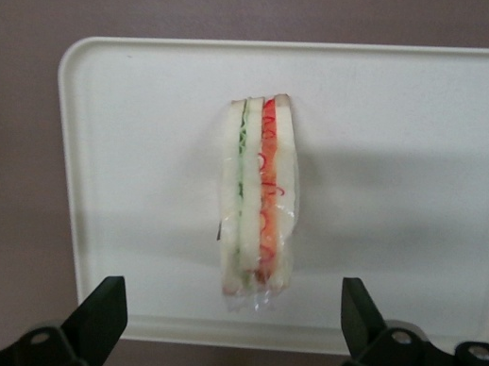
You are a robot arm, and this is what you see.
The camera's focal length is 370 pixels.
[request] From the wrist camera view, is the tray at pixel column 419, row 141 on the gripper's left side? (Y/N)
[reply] N
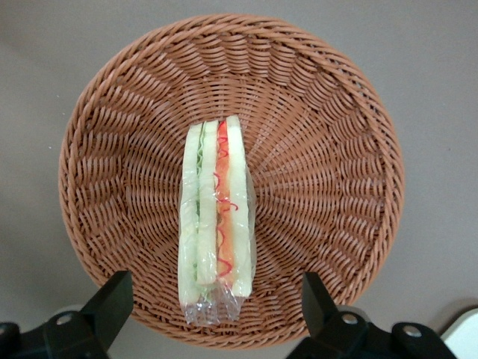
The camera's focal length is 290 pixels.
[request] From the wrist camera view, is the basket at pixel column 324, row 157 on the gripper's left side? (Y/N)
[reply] N
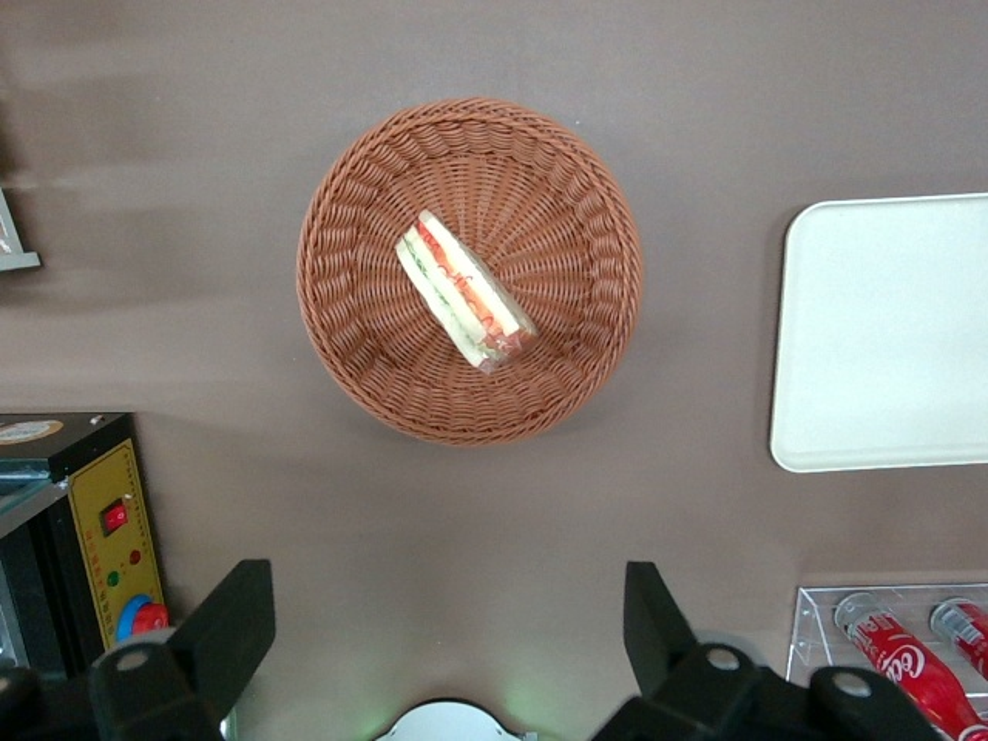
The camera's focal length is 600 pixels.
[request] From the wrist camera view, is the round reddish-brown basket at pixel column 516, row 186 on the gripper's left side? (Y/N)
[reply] N
